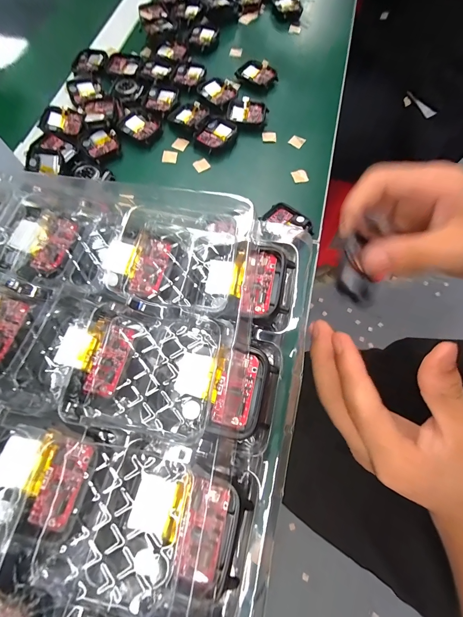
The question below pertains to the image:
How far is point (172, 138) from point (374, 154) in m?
0.49

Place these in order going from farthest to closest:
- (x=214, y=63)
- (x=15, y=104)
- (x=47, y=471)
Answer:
(x=15, y=104), (x=214, y=63), (x=47, y=471)

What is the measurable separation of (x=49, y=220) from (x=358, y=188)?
0.619 ft

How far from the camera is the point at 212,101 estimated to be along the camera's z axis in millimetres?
323

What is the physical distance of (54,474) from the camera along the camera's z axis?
0.345ft

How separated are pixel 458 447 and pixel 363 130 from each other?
606 millimetres

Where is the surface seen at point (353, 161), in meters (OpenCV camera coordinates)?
(0.273, -0.329, 0.615)

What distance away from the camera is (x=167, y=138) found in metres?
0.30

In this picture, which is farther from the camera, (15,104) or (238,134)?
(15,104)

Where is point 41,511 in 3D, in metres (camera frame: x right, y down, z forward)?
(-0.069, 0.074, 0.100)

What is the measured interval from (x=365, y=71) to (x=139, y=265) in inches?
23.49

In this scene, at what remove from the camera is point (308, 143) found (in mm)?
309

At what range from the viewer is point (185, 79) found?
33.3cm

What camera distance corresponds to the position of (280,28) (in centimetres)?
38.3

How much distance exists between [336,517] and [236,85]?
48.2 centimetres

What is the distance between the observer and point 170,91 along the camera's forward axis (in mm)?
322

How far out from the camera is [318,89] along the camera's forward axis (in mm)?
340

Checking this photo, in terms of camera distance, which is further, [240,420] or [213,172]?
[213,172]

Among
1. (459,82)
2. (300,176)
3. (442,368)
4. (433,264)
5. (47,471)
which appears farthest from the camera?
(459,82)

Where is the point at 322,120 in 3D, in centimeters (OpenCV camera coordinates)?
(10.6, -21.9, 32.0)

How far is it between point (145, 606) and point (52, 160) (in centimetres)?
34.4

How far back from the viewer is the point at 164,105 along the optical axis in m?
0.32
